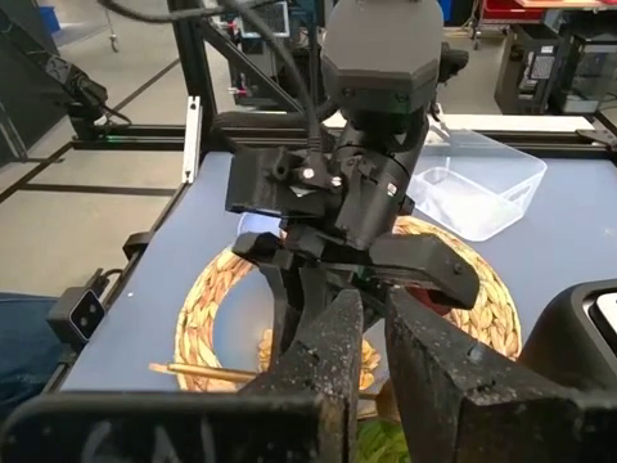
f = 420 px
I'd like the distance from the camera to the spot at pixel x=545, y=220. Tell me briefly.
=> The spot at pixel x=545, y=220 is at a depth of 22.5 inches.
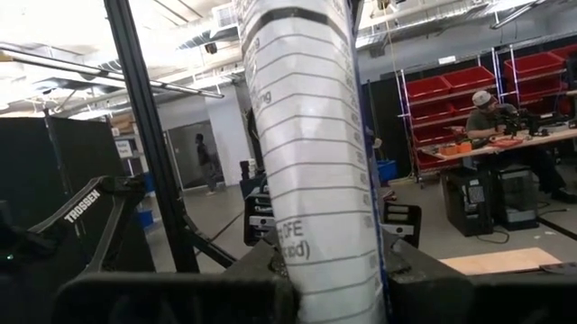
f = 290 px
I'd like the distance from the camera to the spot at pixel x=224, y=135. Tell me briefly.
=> The spot at pixel x=224, y=135 is at a depth of 181.7 inches.
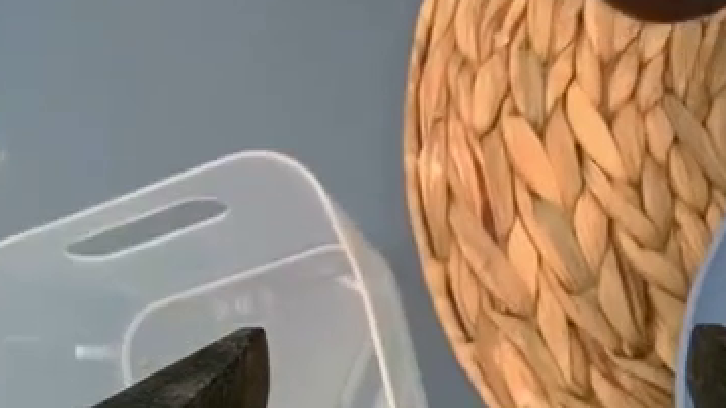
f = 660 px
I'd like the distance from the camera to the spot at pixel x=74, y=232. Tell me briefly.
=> The spot at pixel x=74, y=232 is at a depth of 8.3 inches.
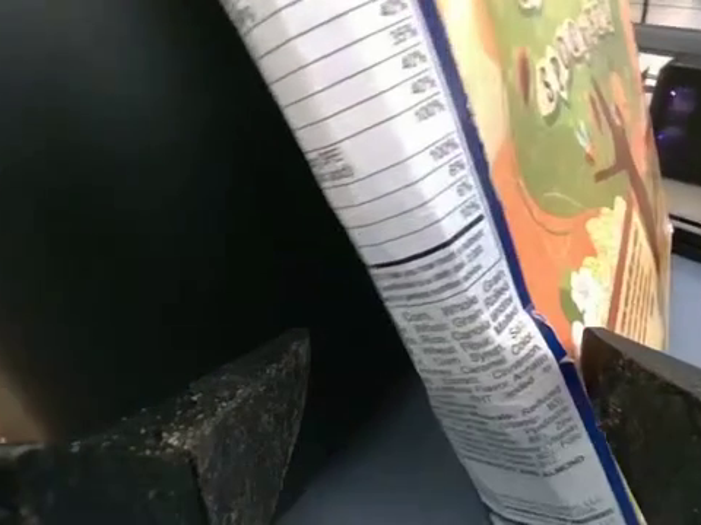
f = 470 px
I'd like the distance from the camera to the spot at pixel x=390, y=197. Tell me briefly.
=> The spot at pixel x=390, y=197 is at a depth of 3.4 inches.
